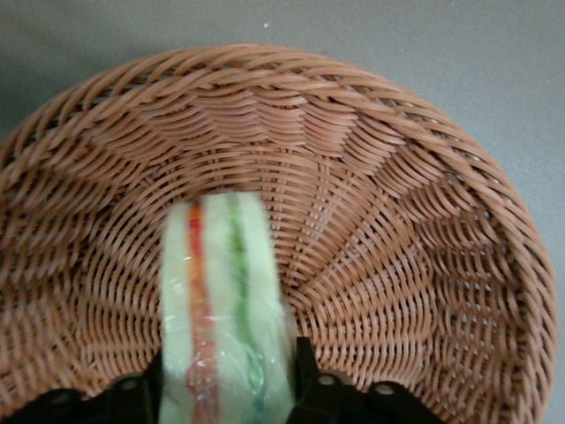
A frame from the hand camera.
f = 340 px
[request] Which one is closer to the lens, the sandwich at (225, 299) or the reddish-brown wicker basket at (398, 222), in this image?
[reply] the sandwich
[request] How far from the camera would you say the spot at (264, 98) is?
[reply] around 0.153m
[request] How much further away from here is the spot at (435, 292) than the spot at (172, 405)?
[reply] around 0.074m
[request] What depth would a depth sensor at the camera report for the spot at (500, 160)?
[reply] around 0.189m
